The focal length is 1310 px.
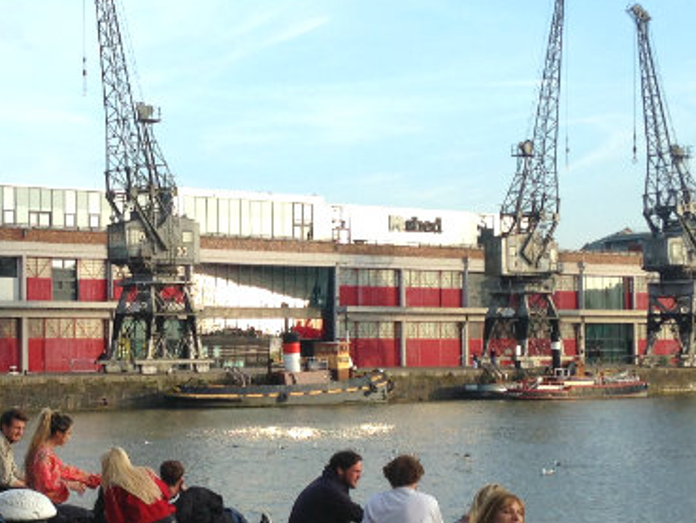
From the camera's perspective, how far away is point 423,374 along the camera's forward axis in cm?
7629

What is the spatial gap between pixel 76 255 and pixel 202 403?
13.7m

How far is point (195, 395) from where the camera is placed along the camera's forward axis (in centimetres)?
6191

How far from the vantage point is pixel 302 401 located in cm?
6513

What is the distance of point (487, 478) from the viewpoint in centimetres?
2997

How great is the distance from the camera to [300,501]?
1159 centimetres

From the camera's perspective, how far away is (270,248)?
80255 millimetres

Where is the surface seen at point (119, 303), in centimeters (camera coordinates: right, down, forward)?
(-1246, 225, 7080)

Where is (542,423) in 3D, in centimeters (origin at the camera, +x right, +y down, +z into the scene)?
(763, 652, 5354)

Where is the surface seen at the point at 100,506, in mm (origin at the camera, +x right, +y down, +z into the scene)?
(-2172, 2164, 11298)

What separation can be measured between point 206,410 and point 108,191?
764 inches

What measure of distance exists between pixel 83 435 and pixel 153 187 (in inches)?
1288

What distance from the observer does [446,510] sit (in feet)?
79.5

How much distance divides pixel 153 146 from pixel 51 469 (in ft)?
219

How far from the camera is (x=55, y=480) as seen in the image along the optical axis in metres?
11.3

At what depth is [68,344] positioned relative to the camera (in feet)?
227
